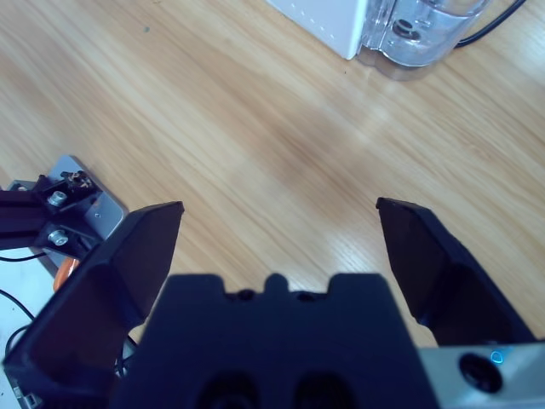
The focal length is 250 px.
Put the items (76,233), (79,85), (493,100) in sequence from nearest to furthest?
(493,100) < (76,233) < (79,85)

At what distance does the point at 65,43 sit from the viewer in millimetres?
299

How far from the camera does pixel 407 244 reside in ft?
0.31

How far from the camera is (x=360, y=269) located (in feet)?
0.81

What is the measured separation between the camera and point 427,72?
23.1 centimetres

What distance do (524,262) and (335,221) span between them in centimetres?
17.2

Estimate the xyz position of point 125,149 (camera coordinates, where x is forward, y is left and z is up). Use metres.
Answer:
(0.287, 0.174, 0.076)

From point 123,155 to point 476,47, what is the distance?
1.227 feet

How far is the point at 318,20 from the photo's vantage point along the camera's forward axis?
224 mm

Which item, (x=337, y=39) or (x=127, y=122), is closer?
(x=337, y=39)

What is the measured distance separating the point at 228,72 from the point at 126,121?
12.9 centimetres

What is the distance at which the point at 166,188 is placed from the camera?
27.9 centimetres

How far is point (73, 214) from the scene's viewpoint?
0.27m

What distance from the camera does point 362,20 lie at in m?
0.19

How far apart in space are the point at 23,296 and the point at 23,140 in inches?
7.95

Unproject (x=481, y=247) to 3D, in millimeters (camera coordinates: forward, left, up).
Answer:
(230, -185, -29)

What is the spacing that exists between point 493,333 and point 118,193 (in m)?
0.33

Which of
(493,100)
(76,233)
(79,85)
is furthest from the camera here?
(79,85)

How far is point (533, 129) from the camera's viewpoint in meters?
0.22

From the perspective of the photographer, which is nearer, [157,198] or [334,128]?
[334,128]

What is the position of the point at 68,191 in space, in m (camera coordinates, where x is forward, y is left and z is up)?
(0.266, 0.224, 0.026)

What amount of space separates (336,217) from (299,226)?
1.50 inches

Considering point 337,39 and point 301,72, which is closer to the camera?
point 337,39
